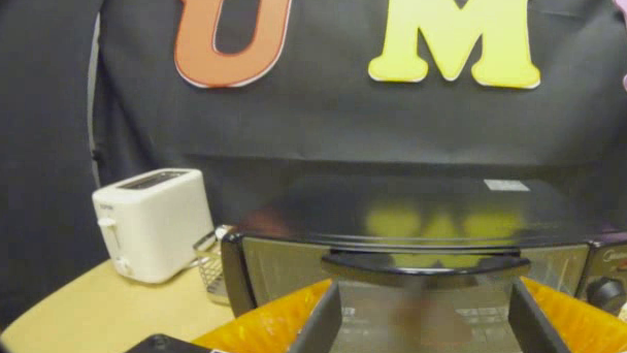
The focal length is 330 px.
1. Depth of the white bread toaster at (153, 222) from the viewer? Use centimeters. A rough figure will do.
46 cm
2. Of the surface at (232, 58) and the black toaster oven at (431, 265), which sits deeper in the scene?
the surface at (232, 58)
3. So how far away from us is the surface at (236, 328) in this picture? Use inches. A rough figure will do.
4 in
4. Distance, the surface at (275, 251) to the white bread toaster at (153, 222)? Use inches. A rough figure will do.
13 in
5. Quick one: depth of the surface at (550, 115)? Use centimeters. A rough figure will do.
50 cm
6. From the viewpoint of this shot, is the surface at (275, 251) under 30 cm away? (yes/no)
yes
